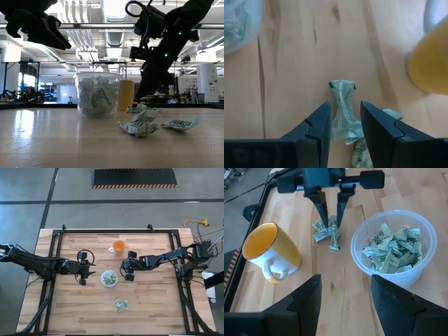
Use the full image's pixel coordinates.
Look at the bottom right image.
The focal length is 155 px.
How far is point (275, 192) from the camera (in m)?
0.60
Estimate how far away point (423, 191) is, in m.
0.32
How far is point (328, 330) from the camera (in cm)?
25.7
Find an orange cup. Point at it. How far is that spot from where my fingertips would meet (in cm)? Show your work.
Where the fingertips would meet: at (347, 281), depth ≈ 11.0 cm
Orange cup: at (269, 250), depth ≈ 27.0 cm
Forward = object depth − fingertip depth = 27.0 − 11.0 = 16.0 cm
Right of the fingertips ≈ -12.1 cm
Down from the fingertips ≈ -2.5 cm
Straight-line distance = √(forward² + right² + down²) = √(16.0² + (-12.1)² + (-2.5)²) = 20.2 cm
